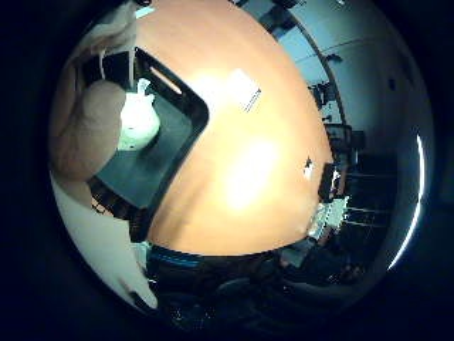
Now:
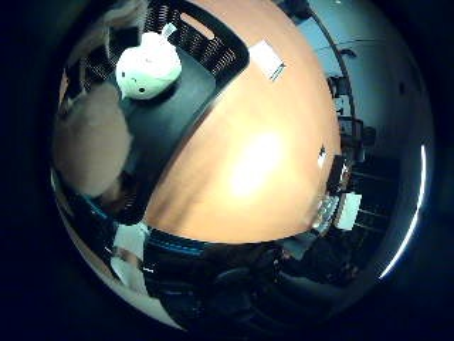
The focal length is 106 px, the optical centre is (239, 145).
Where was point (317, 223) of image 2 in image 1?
[312, 231]
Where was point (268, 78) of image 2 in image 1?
[245, 107]
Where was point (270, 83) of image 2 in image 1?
[247, 110]
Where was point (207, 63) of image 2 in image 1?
[183, 108]
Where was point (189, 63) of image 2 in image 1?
[167, 110]
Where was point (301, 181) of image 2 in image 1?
[288, 195]
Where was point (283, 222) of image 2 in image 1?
[273, 234]
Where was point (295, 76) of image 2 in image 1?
[273, 97]
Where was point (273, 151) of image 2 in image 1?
[252, 175]
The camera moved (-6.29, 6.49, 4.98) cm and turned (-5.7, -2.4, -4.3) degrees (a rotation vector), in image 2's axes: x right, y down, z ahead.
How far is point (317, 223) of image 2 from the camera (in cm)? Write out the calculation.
In image 1: (312, 231)
Lens distortion: too large to triangulate
Depth ≈ 87.3 cm
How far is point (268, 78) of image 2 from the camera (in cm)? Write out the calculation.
In image 1: (245, 107)
Lens distortion: too large to triangulate
Depth ≈ 35.3 cm
